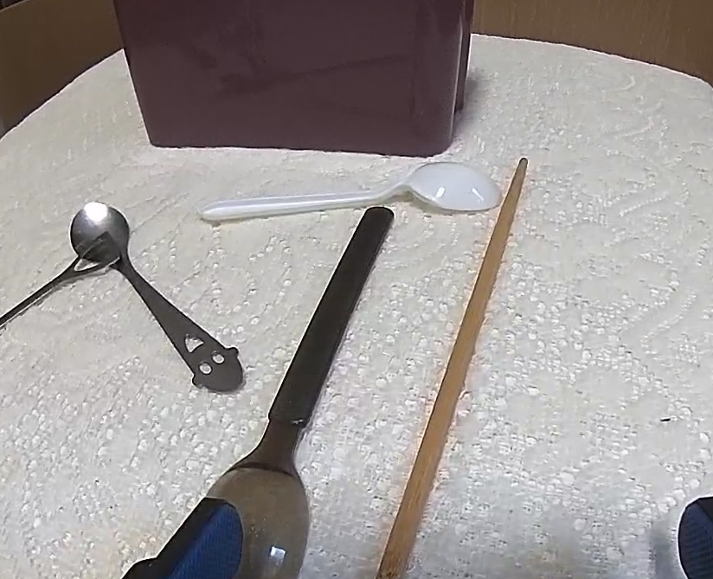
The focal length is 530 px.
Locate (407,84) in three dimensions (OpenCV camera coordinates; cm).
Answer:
(2.0, -9.3, 22.8)

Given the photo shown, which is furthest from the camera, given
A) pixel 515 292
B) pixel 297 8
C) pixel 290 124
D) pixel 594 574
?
pixel 290 124

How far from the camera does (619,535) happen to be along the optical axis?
11.3 cm

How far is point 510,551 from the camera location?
0.115m

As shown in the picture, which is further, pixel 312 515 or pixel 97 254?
pixel 97 254

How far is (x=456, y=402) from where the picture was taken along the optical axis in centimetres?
15.0

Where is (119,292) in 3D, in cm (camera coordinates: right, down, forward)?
(-9.7, -0.1, 20.3)

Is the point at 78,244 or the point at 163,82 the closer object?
the point at 78,244

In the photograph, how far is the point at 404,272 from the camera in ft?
0.634

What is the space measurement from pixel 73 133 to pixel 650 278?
0.369 meters

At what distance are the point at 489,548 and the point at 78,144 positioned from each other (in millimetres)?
340

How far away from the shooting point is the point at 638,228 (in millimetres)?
203

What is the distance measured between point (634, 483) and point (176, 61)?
0.272m

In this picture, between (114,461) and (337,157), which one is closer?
(114,461)

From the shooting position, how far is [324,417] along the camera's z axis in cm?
15.2

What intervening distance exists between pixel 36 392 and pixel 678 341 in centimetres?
23.0

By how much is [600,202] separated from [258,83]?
17.2 cm

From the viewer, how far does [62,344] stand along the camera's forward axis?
0.185m

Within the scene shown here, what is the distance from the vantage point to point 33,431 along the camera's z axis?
15.7 centimetres

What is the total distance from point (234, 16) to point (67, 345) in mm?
160

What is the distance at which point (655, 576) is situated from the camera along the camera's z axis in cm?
10.3

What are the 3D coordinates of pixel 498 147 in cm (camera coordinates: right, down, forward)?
(6.9, -7.3, 25.6)

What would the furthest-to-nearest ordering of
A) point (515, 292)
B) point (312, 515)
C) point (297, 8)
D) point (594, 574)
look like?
1. point (297, 8)
2. point (515, 292)
3. point (312, 515)
4. point (594, 574)
